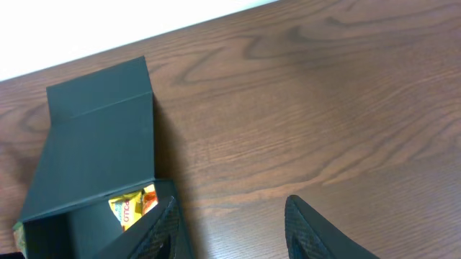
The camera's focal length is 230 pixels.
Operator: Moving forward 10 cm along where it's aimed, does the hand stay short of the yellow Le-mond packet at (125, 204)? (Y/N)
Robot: Y
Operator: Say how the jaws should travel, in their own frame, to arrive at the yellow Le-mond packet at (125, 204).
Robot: 16.2 cm left, 18.9 cm down, 20.9 cm forward.
